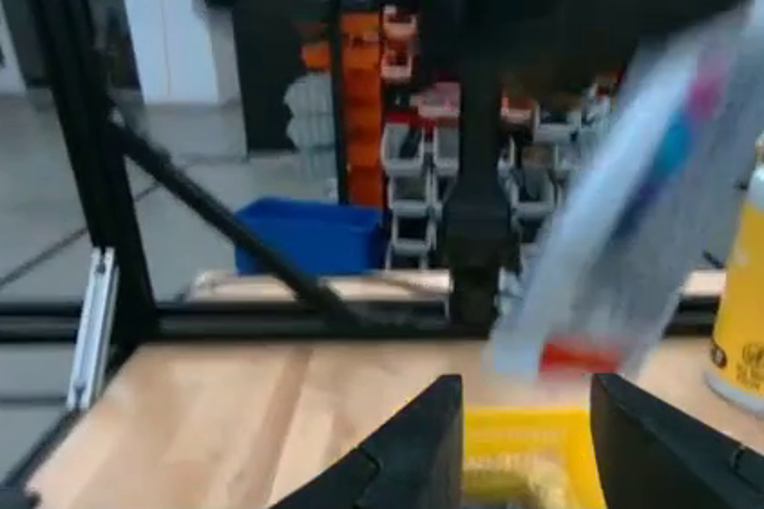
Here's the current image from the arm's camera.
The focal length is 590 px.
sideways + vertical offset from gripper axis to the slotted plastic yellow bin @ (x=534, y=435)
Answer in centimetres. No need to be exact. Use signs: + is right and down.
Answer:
+4, +20
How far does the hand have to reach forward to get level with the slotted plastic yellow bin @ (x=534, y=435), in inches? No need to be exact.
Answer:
11
